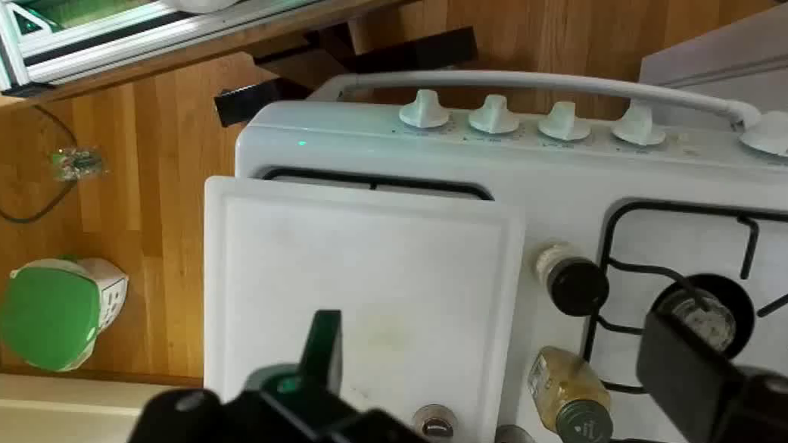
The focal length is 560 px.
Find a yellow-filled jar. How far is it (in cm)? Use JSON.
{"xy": [568, 398], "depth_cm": 45.3}
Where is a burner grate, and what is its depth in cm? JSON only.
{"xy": [742, 216], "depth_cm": 50.3}
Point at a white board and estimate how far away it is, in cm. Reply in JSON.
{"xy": [349, 264], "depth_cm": 50.0}
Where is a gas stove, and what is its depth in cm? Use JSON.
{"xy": [554, 181], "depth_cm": 51.0}
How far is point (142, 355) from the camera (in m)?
1.628
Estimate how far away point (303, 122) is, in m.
0.550
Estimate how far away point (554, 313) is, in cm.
53.4
